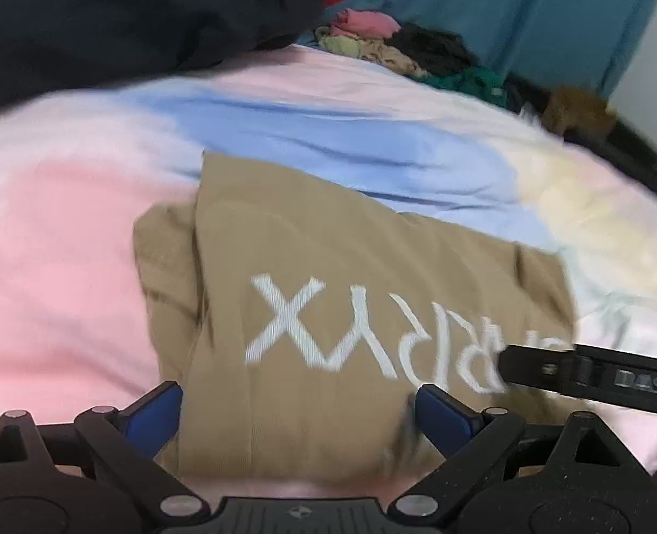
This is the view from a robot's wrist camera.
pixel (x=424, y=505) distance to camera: 0.060 m
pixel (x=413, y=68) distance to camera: 1.267 m
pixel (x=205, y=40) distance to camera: 0.384 m
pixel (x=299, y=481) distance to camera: 0.138 m
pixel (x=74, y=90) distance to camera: 0.323 m
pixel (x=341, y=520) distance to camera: 0.056 m
